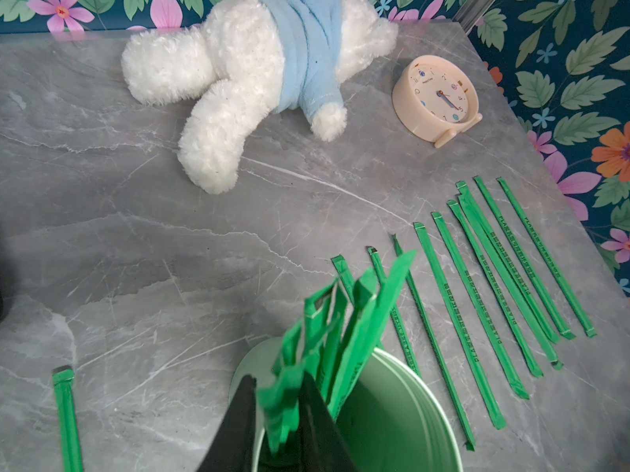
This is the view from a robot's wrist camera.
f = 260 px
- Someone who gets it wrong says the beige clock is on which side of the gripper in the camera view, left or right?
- left
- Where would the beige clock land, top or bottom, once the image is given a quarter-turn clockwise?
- bottom
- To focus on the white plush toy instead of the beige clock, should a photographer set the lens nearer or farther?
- nearer
